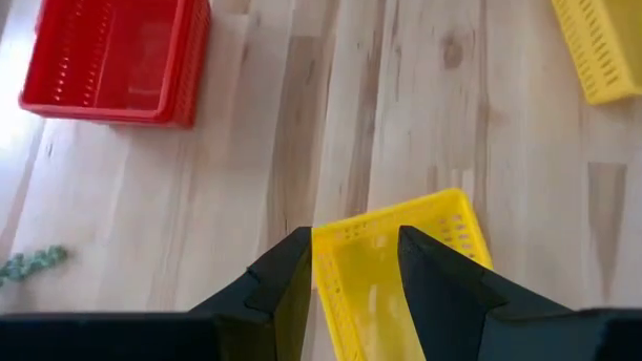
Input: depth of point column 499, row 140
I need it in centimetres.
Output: The camera is 29.5cm from point column 499, row 140.
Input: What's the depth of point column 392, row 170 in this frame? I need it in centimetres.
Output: The camera is 29.7cm from point column 392, row 170.
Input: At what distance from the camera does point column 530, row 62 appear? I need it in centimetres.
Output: Its depth is about 30.6cm.
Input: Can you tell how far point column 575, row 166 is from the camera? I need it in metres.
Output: I'd say 0.286m.
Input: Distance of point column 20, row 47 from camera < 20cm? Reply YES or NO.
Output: NO
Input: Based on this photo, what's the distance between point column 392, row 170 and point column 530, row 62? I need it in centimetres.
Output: Close to 16.3cm.
